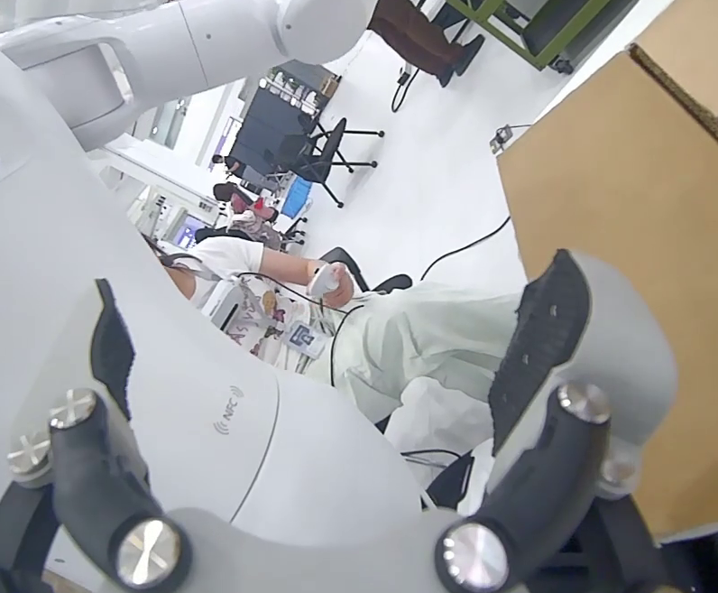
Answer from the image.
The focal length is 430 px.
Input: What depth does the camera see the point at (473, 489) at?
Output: Roughly 0.812m from the viewpoint.
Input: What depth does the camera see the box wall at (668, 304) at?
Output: Roughly 0.202m from the viewpoint.
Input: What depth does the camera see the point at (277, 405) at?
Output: Roughly 0.347m from the viewpoint.
